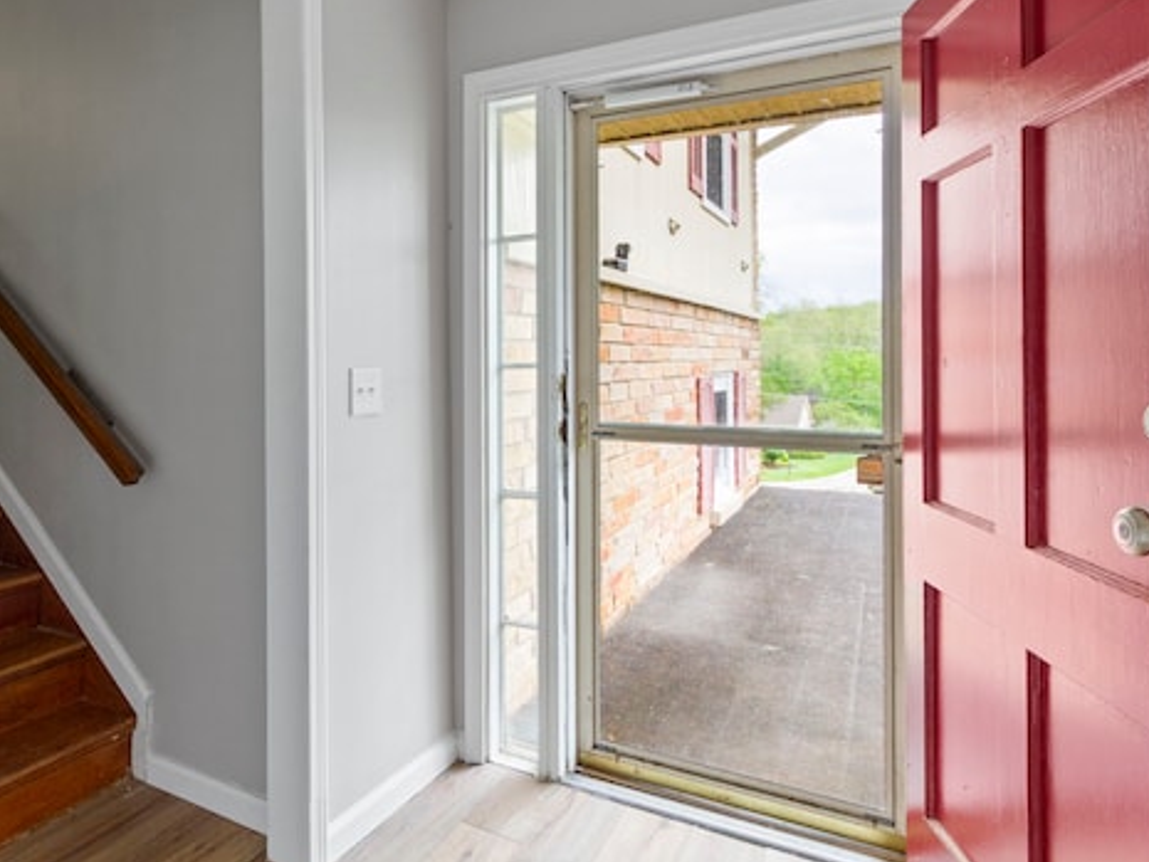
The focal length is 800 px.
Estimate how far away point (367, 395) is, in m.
2.02
